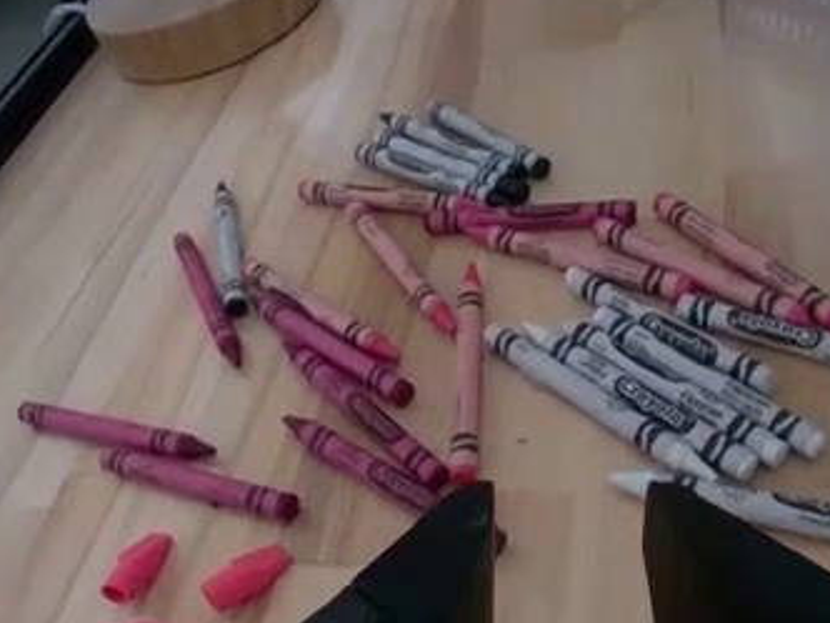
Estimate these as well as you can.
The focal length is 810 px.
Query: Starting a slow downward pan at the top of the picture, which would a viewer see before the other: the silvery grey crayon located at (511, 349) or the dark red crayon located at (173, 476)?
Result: The silvery grey crayon.
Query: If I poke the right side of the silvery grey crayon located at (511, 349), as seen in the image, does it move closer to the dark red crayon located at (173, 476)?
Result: Yes.
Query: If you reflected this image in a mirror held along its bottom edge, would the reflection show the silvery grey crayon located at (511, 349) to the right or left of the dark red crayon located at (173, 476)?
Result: Right.
